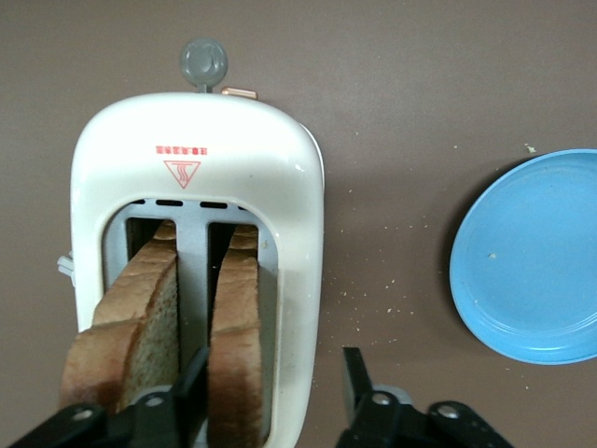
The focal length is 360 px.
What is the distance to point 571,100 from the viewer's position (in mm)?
308

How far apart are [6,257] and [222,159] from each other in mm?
319

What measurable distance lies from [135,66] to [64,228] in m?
0.166

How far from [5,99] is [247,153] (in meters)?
0.292

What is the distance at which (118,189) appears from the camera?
0.560ft

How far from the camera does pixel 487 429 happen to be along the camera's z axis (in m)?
0.098

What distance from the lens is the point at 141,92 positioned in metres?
0.314

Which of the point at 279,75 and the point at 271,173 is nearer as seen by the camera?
the point at 271,173

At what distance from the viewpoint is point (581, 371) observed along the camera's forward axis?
36.6cm

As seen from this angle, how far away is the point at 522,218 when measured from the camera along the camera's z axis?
325mm

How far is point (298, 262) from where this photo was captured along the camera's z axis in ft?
0.588

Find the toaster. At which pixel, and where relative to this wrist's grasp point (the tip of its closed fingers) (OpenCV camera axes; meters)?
[293, 186], offset (0.006, -0.082, 0.007)

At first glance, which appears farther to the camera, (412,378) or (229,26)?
(412,378)

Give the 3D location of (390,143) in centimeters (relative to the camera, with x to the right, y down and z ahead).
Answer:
(7.9, -7.5, 32.0)

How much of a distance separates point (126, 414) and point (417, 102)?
11.95 inches

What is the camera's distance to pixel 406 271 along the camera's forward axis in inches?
13.63

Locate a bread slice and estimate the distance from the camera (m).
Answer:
(237, 335), 0.130 m

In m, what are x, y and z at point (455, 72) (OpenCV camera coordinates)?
(0.131, -0.133, 0.306)

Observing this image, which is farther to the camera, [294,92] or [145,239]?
[294,92]
